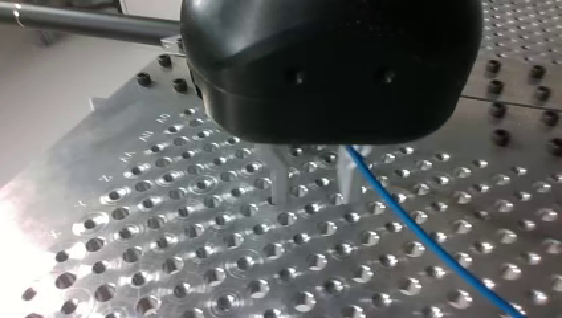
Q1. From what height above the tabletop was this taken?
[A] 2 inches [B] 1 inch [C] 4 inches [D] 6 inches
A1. [D] 6 inches

